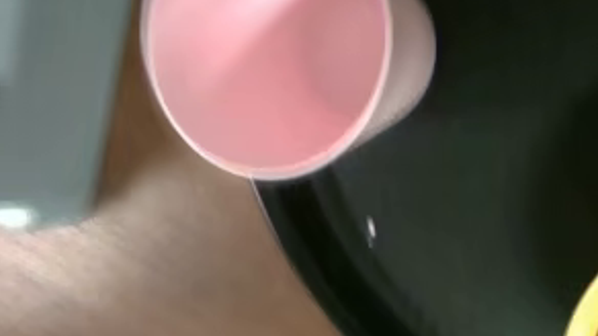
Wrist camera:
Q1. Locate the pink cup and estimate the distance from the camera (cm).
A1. (277, 29), 22.4 cm

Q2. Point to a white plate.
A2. white plate not visible

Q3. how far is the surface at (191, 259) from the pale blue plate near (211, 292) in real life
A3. can't see any pale blue plate

